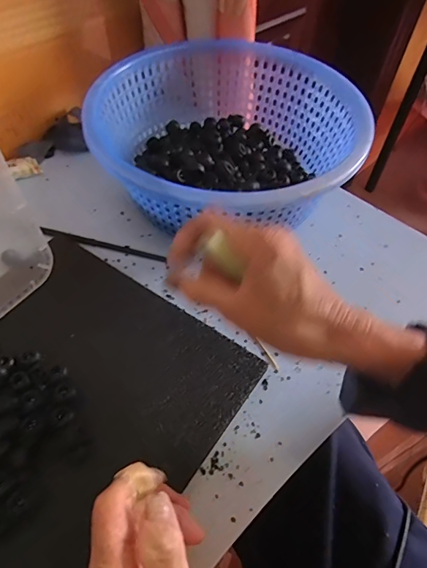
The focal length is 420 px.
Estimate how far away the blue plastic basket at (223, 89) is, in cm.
44.2
